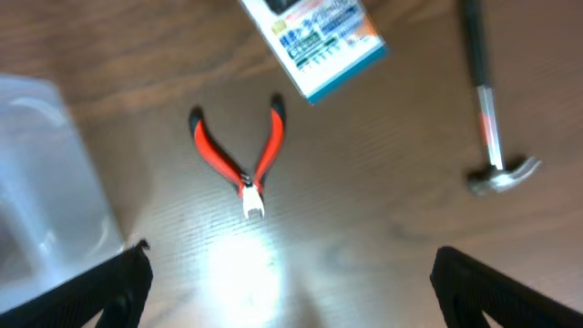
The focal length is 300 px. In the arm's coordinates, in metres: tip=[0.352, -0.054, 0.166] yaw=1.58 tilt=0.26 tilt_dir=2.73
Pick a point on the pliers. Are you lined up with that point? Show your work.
Pliers: at (248, 183)
Going straight down, the gripper lands at: (268, 164)
Gap right in the picture ≈ -0.018 m
Gap up in the picture ≈ -0.018 m
Picture right, in the arm's axes = (cos(yaw), sin(yaw)) = (cos(1.58), sin(1.58)) = (-0.009, 1.000)
Picture up, in the arm's axes = (-sin(yaw), cos(yaw)) = (-1.000, -0.009)
Move = gap right × picture right + gap up × picture up = -0.018 × (-0.009, 1.000) + (-0.018) × (-1.000, -0.009) = (0.018, -0.018) m
New position = tip + move = (0.352, -0.054) + (0.018, -0.018) = (0.370, -0.072) m
Length of the move = √(0.018² + (-0.018)²) = 0.025 m
Lined up (within 0.02 m)? 0.025 ≥ 0.02, so no
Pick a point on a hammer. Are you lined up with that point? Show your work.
Hammer: at (496, 179)
Going straight down, the gripper lands at: (268, 164)
Gap right in the picture ≈ 0.220 m
Gap up in the picture ≈ -0.017 m
Picture right, in the arm's axes = (cos(yaw), sin(yaw)) = (cos(1.58), sin(1.58)) = (-0.009, 1.000)
Picture up, in the arm's axes = (-sin(yaw), cos(yaw)) = (-1.000, -0.009)
Move = gap right × picture right + gap up × picture up = 0.220 × (-0.009, 1.000) + (-0.017) × (-1.000, -0.009) = (0.015, 0.220) m
New position = tip + move = (0.352, -0.054) + (0.015, 0.220) = (0.367, 0.166) m
Length of the move = √(0.015² + 0.220²) = 0.221 m
Lined up (within 0.02 m)? 0.221 ≥ 0.02, so no
